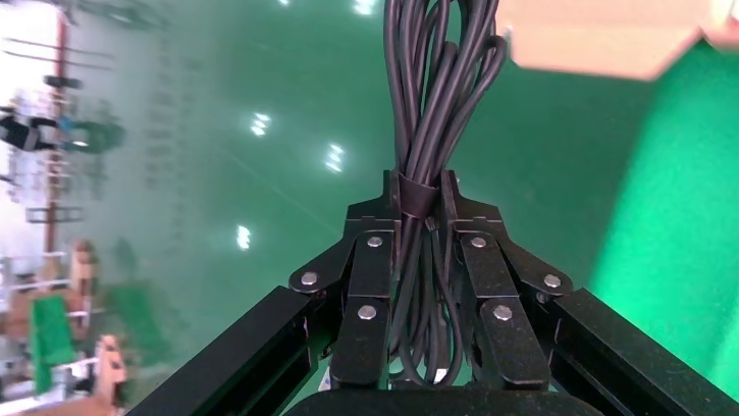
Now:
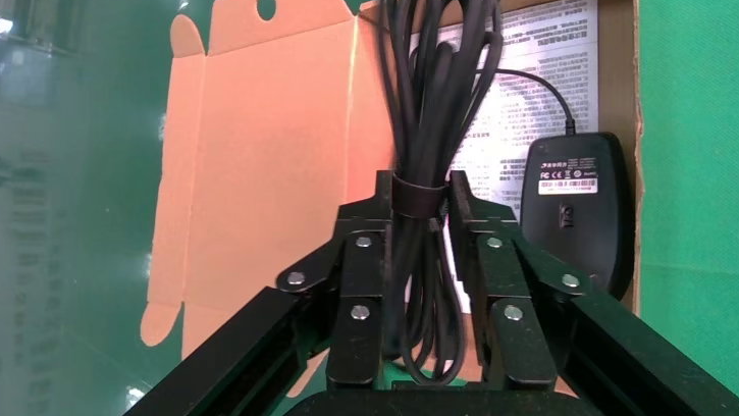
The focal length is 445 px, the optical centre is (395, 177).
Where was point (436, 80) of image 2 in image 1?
moved
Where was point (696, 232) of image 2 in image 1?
out of view
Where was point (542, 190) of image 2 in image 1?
out of view
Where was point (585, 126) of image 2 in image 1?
out of view
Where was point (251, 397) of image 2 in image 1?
on the gripper
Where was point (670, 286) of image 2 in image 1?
out of view
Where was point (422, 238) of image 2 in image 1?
moved
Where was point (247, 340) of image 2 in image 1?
on the gripper
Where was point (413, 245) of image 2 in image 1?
moved
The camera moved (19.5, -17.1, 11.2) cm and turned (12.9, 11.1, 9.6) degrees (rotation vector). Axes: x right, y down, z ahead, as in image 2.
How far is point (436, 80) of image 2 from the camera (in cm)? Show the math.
Match in image 1: it moved, so can't triangulate
Depth ~ 15.0 cm
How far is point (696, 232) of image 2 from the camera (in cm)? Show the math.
Match in image 1: out of view, so can't triangulate
Depth ~ 22.2 cm
